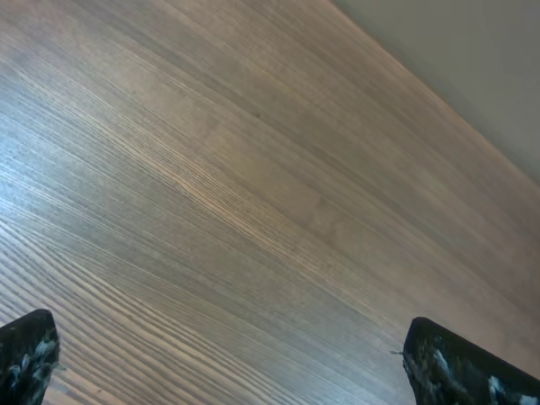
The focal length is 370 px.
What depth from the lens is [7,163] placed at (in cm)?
32.8

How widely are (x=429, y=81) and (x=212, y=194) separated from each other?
1.391 feet

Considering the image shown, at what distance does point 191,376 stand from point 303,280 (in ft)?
0.55

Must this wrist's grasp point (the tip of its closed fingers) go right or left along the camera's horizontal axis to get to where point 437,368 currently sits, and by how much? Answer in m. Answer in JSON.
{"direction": "right", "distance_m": 0.047}

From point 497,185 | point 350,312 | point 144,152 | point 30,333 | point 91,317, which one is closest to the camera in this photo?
point 30,333

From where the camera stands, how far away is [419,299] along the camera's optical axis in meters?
0.52

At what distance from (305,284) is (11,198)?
32.9 centimetres

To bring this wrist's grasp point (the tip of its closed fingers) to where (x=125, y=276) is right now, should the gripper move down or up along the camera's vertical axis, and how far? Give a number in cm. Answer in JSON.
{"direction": "down", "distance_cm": 4.1}

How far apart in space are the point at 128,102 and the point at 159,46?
0.08 m

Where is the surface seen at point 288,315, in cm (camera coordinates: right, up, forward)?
(2.1, -13.2, 42.9)

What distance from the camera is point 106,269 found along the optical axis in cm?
35.1

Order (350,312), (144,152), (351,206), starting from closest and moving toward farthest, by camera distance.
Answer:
1. (144,152)
2. (350,312)
3. (351,206)

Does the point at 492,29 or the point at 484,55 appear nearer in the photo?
the point at 492,29

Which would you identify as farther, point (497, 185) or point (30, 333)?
point (497, 185)

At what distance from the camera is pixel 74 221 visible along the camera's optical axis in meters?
0.34

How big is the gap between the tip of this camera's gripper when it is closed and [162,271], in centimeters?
30.1

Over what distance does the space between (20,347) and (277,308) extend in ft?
1.20

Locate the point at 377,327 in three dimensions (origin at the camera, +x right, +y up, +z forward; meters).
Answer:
(0.136, -0.161, 0.481)

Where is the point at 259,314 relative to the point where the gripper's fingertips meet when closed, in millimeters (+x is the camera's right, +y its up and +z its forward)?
(-3, -93, 318)

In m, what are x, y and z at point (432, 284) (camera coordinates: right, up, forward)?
(0.228, -0.115, 0.537)

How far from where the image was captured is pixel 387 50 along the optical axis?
592mm

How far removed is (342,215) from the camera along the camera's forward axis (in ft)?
1.61

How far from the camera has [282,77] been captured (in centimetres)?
49.3

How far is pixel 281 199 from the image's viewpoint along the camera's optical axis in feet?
1.49

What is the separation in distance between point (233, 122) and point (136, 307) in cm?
24.1

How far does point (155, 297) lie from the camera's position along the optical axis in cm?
36.7
